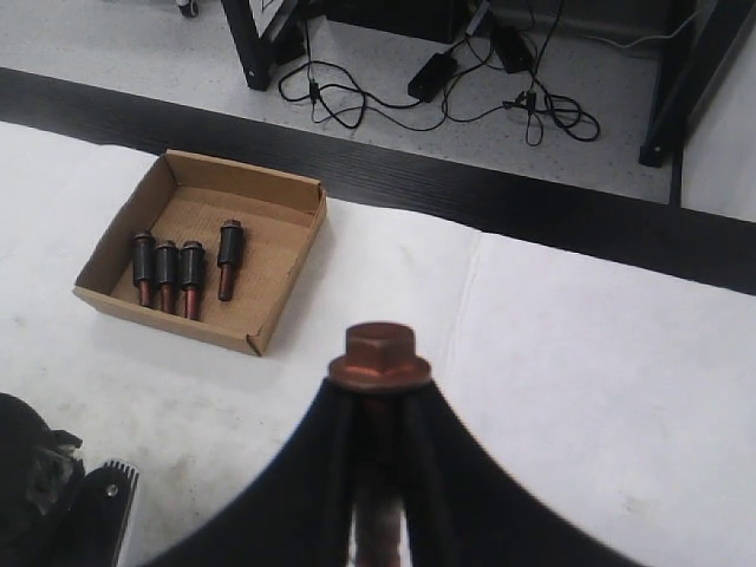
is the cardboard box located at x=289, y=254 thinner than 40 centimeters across Yep
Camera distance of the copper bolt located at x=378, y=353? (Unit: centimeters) 10.8
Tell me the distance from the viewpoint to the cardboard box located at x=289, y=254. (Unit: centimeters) 51.0
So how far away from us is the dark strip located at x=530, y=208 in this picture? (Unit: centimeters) 52.8
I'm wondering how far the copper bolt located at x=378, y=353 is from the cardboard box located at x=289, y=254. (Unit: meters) 0.410
